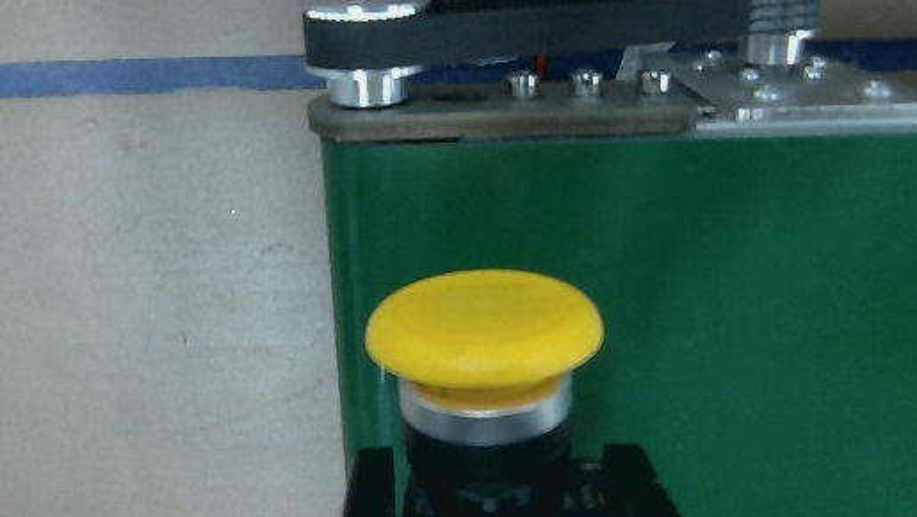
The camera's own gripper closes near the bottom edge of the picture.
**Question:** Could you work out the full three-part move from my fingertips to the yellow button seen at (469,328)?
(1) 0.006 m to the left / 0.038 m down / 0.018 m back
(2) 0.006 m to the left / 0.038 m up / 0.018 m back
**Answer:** 2

